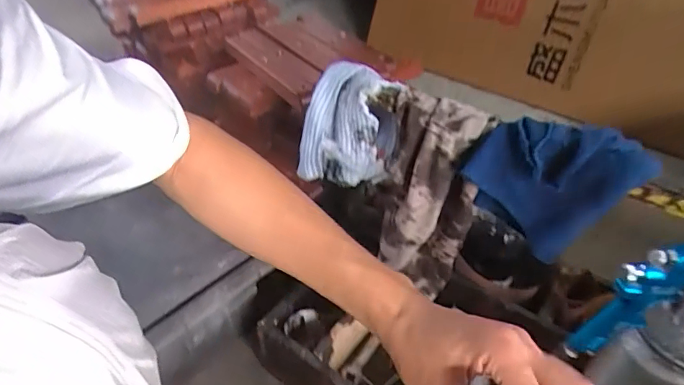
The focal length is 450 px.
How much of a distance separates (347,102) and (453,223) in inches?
7.12

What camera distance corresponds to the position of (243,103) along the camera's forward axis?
802 millimetres

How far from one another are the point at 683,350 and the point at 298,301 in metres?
0.47

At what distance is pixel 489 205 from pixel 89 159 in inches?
14.25

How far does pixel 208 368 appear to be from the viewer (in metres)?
0.63

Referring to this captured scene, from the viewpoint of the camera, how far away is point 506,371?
0.26 meters

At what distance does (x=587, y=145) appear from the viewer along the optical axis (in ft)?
1.23

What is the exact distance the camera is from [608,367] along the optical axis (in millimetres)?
476

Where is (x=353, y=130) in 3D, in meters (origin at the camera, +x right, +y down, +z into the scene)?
(0.014, -0.071, 0.520)

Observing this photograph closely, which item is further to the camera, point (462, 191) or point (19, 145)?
point (462, 191)

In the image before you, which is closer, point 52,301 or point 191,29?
point 52,301

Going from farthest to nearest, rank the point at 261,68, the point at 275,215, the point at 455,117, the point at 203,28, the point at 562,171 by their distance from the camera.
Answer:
1. the point at 203,28
2. the point at 261,68
3. the point at 455,117
4. the point at 562,171
5. the point at 275,215

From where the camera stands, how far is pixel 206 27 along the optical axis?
949mm

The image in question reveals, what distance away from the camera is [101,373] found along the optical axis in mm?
175

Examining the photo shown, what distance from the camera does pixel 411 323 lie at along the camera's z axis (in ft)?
1.02

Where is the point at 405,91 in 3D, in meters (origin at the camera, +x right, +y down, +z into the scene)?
(0.068, -0.108, 0.483)

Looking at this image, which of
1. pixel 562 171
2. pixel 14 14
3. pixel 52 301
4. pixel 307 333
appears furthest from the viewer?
pixel 307 333

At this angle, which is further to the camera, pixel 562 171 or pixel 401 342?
pixel 562 171

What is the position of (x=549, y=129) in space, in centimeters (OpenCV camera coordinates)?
(18.2, -5.5, 40.0)

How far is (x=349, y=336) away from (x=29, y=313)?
0.52 metres

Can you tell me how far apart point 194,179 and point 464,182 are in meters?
0.26

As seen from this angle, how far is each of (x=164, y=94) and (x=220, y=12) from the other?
65.2 cm

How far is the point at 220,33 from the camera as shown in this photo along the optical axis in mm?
931
